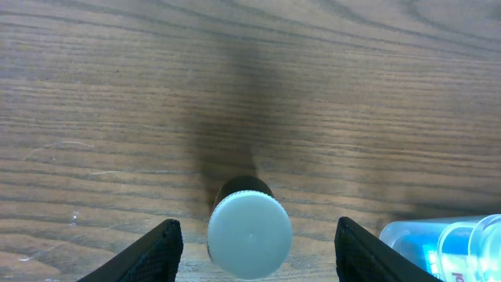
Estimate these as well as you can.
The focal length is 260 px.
Operator: How far is the white cap from the end effector fingertips?
Robot: 0.4 inches
